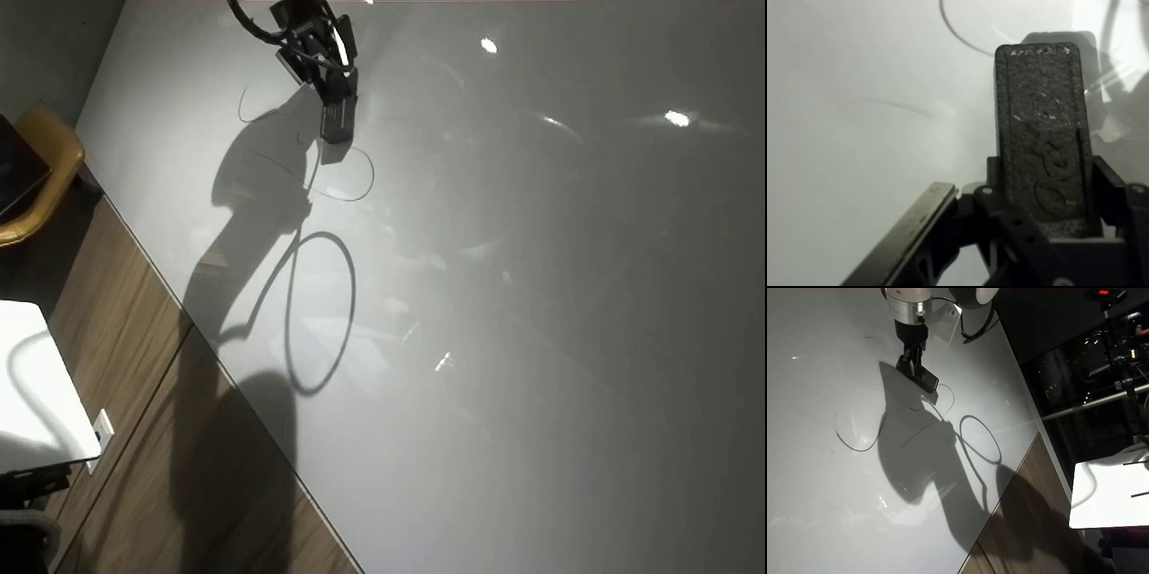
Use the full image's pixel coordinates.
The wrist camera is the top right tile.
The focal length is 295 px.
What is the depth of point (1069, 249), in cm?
9.3
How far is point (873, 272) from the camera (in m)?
0.080
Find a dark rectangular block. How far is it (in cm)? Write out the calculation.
Location: (1043, 117)
Edges: (998, 147), (1089, 135)
Apparent size = sqrt((1089 - 998)^2 + (147 - 135)^2) = 92 px
Physical size ≈ 5.0 cm
Depth = focal length * physical size / apparent size = 295 * 5.0 / 92 = 16.0 cm
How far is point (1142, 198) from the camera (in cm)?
11.9
